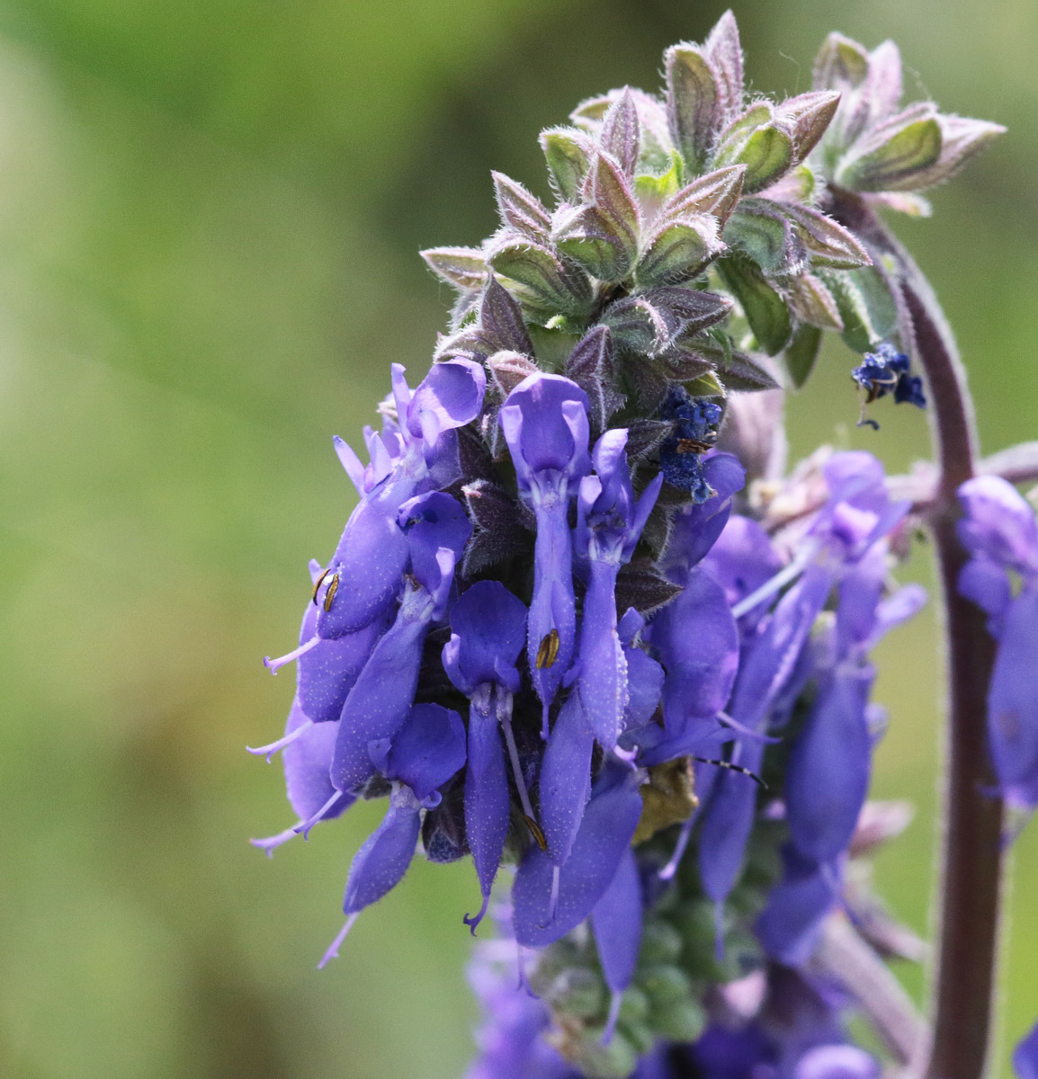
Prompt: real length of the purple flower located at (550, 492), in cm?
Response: 2.0 cm

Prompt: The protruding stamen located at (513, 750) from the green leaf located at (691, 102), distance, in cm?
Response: 4.5 cm

